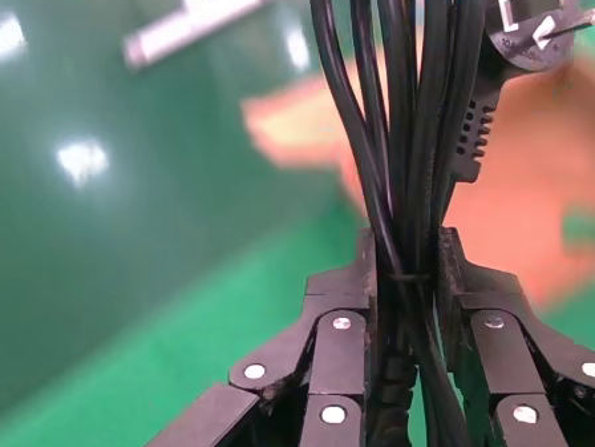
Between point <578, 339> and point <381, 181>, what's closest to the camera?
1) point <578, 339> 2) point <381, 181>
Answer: 2
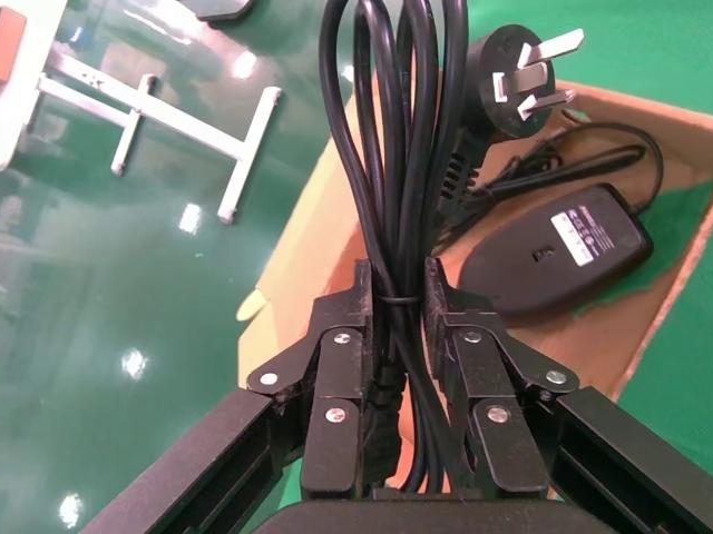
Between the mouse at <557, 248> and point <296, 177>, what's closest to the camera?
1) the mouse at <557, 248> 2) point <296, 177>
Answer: 1
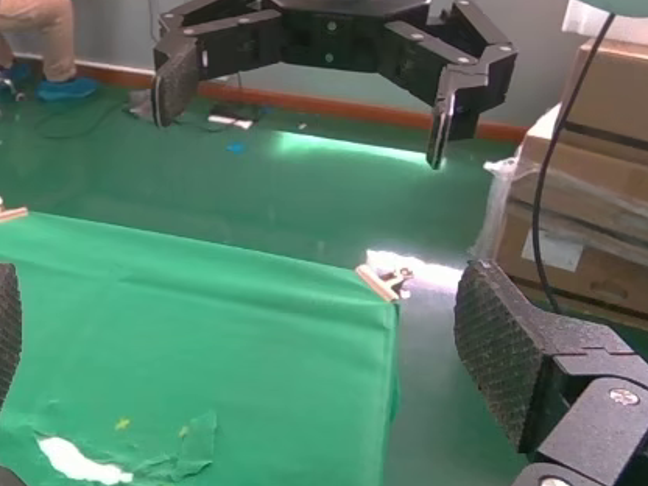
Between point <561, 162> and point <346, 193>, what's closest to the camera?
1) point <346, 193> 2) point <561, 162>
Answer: 2
